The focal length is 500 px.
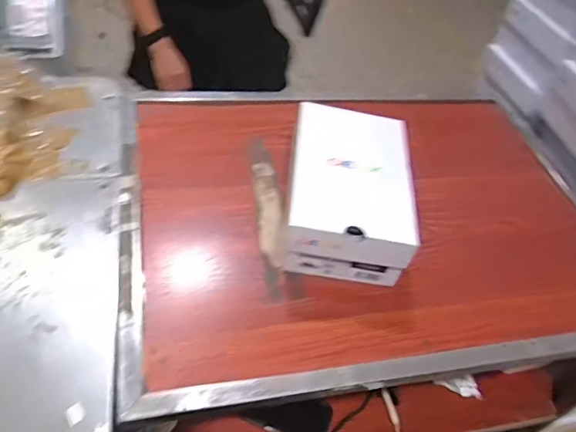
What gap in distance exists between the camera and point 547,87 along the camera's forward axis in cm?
89.8

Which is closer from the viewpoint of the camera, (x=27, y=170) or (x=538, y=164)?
(x=27, y=170)

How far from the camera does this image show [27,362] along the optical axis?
24.26 inches

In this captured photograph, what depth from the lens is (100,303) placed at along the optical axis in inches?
26.16

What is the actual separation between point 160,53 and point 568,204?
939 millimetres

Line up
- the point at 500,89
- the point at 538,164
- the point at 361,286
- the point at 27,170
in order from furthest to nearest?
the point at 500,89
the point at 538,164
the point at 27,170
the point at 361,286

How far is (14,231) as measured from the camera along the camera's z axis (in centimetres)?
72.8

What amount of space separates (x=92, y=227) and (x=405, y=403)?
67.6cm

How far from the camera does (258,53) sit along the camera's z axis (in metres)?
1.416

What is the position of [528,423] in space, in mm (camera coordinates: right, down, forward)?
(475, 409, 990)

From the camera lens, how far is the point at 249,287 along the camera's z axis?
2.266 ft

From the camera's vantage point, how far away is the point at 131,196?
0.762 meters

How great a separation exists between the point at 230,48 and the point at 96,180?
2.279ft

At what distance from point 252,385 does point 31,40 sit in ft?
3.189

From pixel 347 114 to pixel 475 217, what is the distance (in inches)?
11.63

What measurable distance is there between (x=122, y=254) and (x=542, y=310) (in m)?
0.635

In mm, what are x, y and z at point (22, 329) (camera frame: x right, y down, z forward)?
(-335, 143, 633)

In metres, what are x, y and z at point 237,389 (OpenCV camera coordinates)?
(-0.058, 0.202, 0.583)

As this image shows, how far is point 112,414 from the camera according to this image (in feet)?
1.868

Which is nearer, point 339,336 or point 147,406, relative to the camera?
point 147,406

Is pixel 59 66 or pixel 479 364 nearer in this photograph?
pixel 479 364

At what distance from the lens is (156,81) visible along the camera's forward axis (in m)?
1.256

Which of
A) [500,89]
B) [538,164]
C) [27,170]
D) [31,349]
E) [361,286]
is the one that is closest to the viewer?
[31,349]
